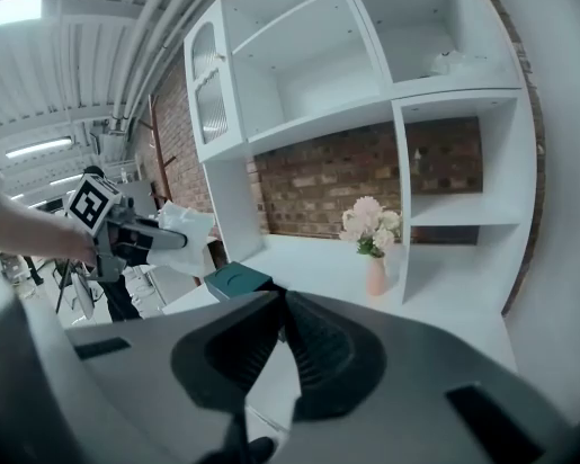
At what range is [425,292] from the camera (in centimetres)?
41.9

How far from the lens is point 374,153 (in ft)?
1.837

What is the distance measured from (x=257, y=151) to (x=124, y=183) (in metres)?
2.351

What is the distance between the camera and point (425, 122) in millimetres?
426

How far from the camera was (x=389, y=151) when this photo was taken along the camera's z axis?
1.736 ft

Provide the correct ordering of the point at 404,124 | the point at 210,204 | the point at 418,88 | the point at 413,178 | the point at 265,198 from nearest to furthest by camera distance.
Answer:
the point at 418,88 < the point at 404,124 < the point at 413,178 < the point at 265,198 < the point at 210,204

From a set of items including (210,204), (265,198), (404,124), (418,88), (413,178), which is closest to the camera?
(418,88)

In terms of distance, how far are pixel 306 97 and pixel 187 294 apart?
0.924 metres

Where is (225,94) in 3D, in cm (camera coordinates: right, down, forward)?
(-20.3, -43.6, 41.7)

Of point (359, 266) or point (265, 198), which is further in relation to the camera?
point (265, 198)

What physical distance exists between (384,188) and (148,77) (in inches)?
90.92

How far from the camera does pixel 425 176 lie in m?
0.502

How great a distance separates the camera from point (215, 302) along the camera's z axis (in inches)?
22.96

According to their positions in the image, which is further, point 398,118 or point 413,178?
point 413,178

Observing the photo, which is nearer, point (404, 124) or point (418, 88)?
point (418, 88)

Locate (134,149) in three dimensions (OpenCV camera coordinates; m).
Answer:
(-2.981, -1.499, 2.295)

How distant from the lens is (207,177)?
0.657m

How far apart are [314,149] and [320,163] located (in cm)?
6.8

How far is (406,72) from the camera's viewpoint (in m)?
0.331

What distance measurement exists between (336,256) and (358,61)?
0.732 m

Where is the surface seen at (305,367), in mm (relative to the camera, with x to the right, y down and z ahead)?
(10, 82, 91)

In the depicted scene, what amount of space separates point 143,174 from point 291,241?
3057 mm

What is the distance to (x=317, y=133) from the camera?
0.519 meters
